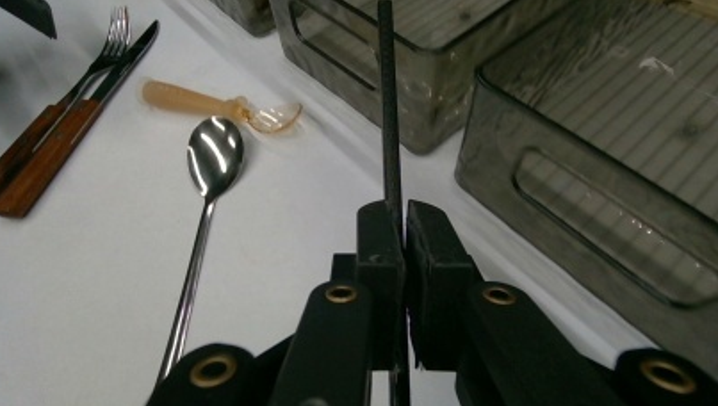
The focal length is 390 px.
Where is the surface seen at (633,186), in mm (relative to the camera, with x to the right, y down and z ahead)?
(95, -6, 133)

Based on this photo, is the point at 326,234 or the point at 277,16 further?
the point at 277,16

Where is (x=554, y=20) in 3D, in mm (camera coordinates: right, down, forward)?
(93, -87, 183)

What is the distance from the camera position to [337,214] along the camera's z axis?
222 mm

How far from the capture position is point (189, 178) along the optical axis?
9.67 inches

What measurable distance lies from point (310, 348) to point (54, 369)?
0.672ft

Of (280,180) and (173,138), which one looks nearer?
(280,180)

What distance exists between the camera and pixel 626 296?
168mm

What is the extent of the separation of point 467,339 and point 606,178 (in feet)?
0.342

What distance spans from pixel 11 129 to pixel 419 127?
0.300 meters

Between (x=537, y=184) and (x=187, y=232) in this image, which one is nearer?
(x=537, y=184)

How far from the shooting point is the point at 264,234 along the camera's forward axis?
0.219 metres

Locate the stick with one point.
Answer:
[389,104]

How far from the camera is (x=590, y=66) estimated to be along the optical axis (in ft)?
0.870

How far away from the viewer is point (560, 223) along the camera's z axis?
173 millimetres

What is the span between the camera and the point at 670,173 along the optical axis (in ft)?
0.709

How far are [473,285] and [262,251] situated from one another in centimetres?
16.0

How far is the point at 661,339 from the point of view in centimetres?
16.7
